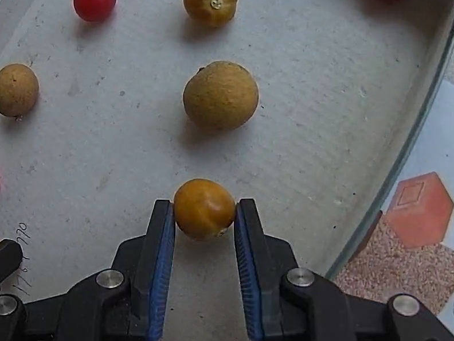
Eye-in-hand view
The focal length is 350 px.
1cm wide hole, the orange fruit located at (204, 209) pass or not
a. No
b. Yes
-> a
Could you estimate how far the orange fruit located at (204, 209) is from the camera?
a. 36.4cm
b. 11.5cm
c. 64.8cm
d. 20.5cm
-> b
